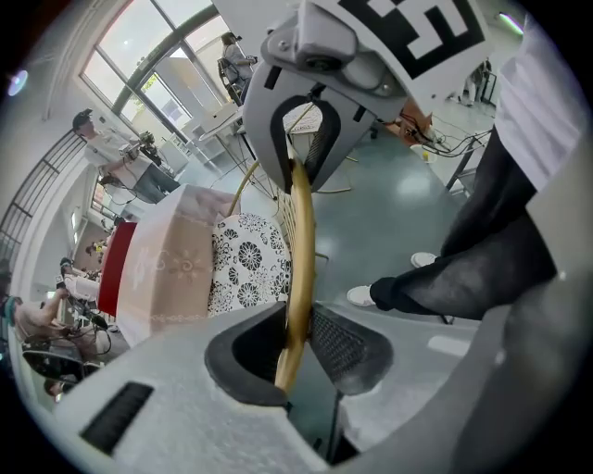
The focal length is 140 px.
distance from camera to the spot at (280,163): 115 mm
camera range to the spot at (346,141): 102 mm
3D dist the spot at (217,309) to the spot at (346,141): 521 mm
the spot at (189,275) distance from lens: 385 mm
